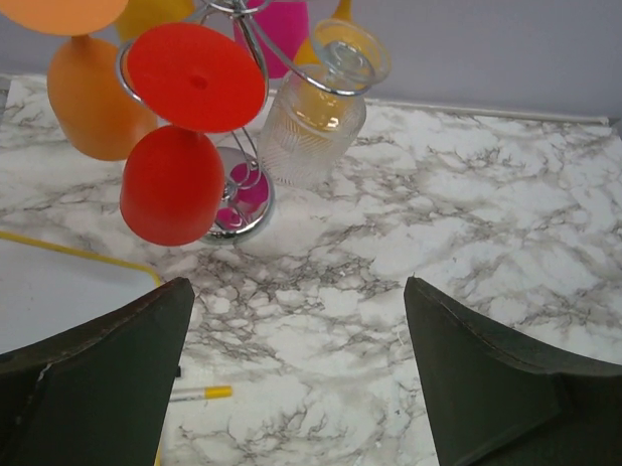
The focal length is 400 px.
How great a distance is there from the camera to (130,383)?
0.100 m

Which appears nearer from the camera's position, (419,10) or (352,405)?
(352,405)

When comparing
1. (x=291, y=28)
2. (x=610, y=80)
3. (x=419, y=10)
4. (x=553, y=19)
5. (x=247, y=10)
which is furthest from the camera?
(x=610, y=80)

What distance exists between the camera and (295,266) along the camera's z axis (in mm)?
550

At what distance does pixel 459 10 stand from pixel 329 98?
39.9 cm

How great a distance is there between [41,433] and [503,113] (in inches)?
33.66

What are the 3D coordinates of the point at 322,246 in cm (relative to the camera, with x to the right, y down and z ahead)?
(1.7, 1.9, 57.1)

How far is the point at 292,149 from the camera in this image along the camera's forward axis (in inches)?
12.14

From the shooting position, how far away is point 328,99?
0.267 m

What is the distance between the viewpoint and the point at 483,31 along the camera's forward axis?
58.3cm

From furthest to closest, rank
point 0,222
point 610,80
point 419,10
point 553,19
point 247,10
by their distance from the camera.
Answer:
1. point 610,80
2. point 553,19
3. point 419,10
4. point 0,222
5. point 247,10

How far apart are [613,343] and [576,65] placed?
0.472 metres

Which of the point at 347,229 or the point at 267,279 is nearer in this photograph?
the point at 267,279

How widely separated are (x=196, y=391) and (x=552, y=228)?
625mm

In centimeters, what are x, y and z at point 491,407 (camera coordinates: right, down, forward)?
(3.6, 3.5, 7.8)

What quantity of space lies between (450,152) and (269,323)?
435 mm

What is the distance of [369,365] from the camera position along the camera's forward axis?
1.705ft

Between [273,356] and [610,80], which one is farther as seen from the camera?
[610,80]

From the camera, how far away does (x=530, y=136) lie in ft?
2.470

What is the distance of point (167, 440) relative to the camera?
439 millimetres

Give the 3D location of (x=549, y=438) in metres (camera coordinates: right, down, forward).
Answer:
(0.038, 0.033, 0.061)

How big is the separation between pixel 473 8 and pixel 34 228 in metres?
0.651

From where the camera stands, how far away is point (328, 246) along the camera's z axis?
573 mm
